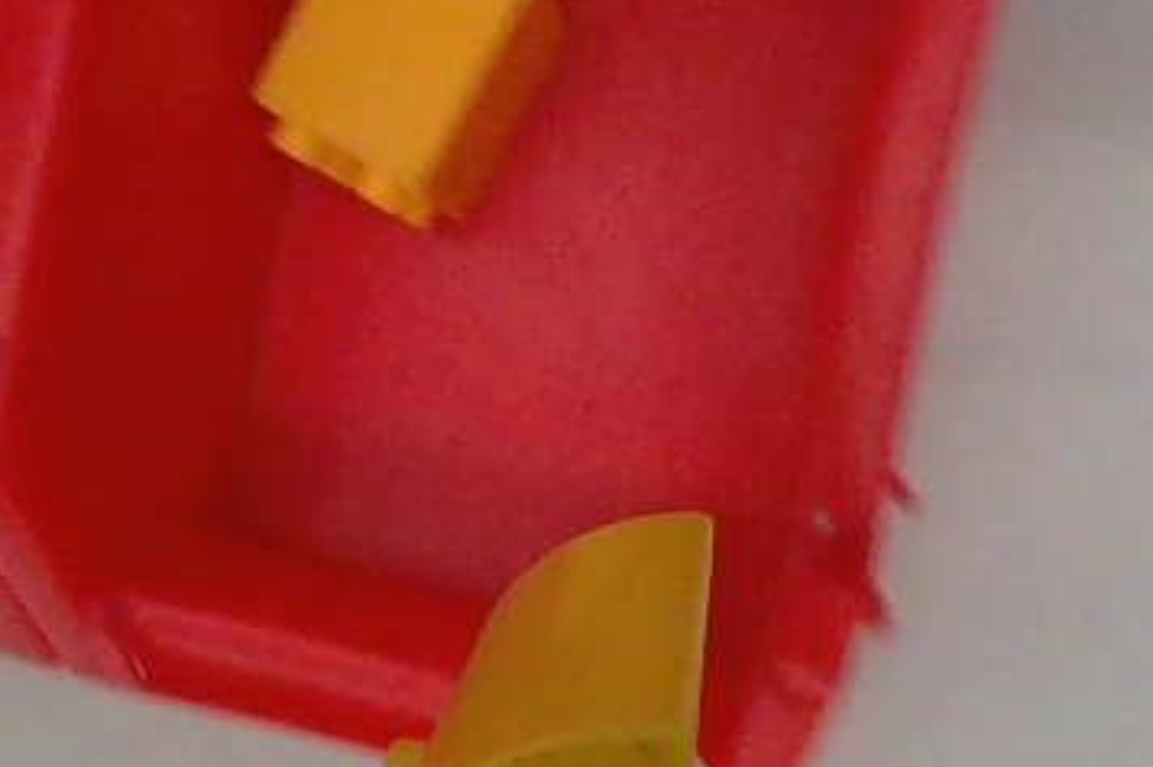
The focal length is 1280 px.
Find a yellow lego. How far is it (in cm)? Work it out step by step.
Position in the image: (416, 46)
Edges: (298, 3), (519, 118)
Span in pixels = √((519 − 298)² + (118 − 3)²) = 249 px
Real span ≈ 4.1 cm
Depth = focal length × real span / span in pixels = 1280 × 4.1 / 249 = 21.1 cm
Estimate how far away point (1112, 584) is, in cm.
21.0
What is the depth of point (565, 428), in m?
0.226
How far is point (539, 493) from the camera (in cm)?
22.8
